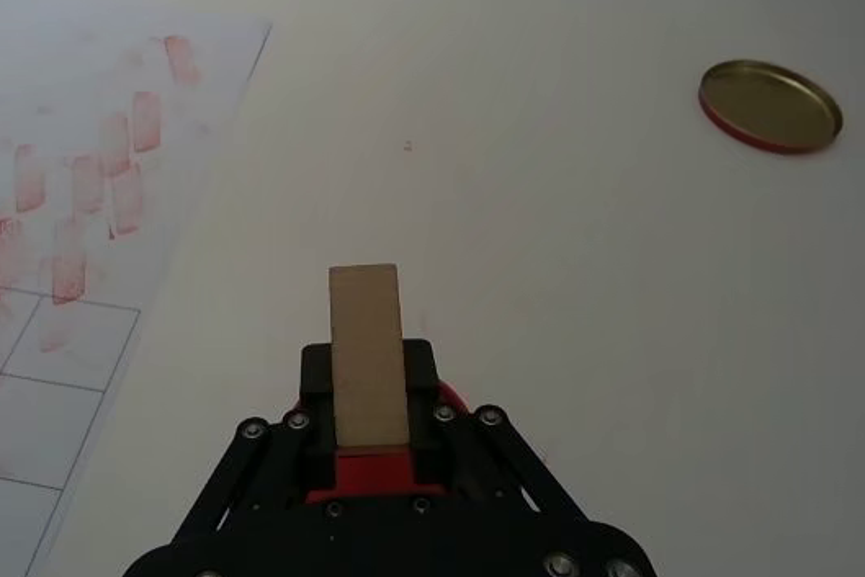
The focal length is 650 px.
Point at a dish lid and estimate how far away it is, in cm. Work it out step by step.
Position in the image: (769, 105)
Endpoints: (701, 84), (839, 130)
Size in pixels = √((839 − 701)² + (130 − 84)²) = 145 px
True size ≈ 6.6 cm
Distance from the camera = focal length × true size / size in pixels = 650 × 6.6 / 145 = 29.6 cm
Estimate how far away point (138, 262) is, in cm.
26.5
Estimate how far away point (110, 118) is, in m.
0.31
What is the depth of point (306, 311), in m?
0.25
